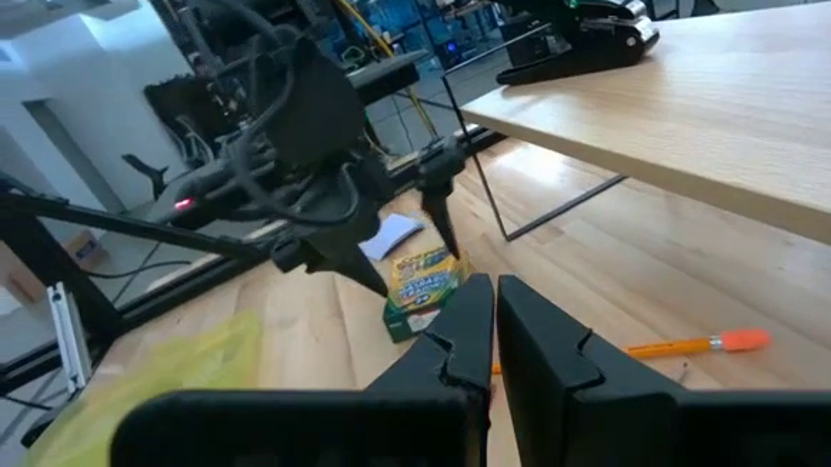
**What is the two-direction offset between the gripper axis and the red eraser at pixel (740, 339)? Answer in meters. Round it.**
right: 0.16 m and down: 0.11 m

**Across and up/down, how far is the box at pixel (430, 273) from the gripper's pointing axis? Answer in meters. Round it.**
left: 0.03 m and down: 0.13 m

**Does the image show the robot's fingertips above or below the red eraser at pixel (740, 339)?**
above

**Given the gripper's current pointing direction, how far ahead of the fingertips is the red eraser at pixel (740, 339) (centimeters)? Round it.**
14 cm

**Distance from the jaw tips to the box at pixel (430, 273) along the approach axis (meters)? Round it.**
0.27 m

